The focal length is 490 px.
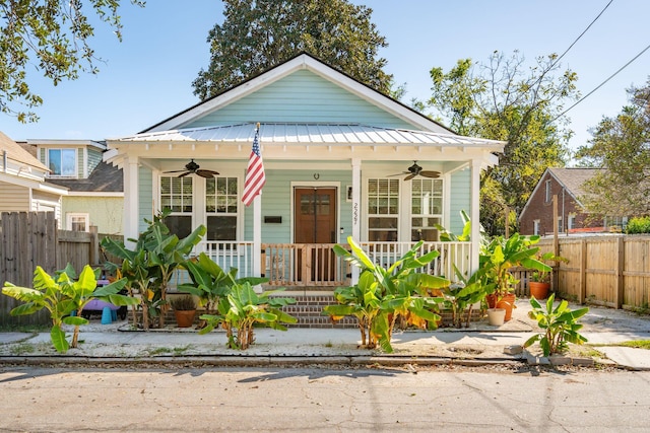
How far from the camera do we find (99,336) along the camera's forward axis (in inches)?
316

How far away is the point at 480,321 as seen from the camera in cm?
943

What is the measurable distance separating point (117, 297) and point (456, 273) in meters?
5.62

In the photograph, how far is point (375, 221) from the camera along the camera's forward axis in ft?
39.0

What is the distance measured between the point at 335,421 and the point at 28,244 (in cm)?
680

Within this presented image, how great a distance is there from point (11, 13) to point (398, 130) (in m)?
7.57

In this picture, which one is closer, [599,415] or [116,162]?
[599,415]

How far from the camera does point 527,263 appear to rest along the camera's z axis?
339 inches

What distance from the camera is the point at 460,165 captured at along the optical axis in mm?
10492

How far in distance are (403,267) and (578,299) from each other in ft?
25.0

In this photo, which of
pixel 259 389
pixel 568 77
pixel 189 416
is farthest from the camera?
pixel 568 77

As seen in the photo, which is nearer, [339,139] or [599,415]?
[599,415]

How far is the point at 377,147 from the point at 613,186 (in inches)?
531

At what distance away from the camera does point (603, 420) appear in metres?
4.65

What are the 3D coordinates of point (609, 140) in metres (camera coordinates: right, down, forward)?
(10.40, -2.78, 18.00)

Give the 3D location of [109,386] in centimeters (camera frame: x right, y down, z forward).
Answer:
(-246, 194, 561)

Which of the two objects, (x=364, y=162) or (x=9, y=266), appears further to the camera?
(x=364, y=162)

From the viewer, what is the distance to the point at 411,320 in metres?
7.27

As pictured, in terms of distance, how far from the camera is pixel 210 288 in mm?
7879

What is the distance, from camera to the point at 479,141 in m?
9.37

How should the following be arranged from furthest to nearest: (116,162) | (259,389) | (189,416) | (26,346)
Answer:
(116,162) > (26,346) > (259,389) > (189,416)

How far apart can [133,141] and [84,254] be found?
2965 mm

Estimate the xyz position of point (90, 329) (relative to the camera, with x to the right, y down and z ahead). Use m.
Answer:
(-4.10, 1.97, 8.63)
